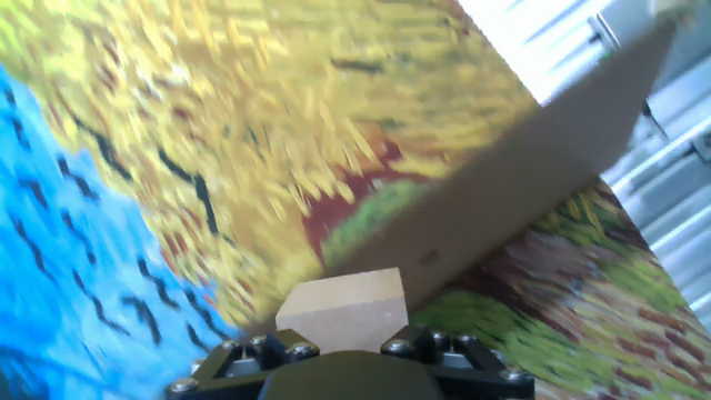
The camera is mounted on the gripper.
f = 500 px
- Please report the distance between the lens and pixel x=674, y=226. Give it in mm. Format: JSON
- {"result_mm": 558}
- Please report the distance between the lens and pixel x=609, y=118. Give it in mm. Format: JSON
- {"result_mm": 402}
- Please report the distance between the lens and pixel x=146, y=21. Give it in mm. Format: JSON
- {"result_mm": 563}
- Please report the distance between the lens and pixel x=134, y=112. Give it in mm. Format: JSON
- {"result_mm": 571}
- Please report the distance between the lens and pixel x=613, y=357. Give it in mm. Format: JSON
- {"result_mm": 569}
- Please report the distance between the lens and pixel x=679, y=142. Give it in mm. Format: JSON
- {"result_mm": 552}
